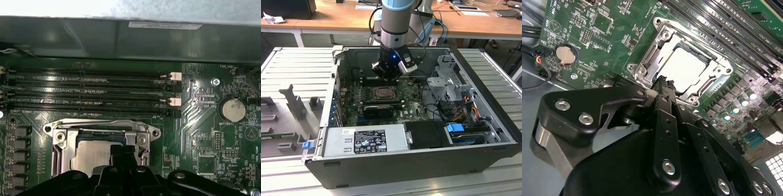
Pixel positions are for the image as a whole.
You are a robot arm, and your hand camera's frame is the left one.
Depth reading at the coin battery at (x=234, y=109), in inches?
Looks like 7.5 inches.

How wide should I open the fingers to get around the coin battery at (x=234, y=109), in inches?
About 0.9 inches across.

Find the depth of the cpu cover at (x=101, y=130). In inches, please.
7.5 inches, roughly.

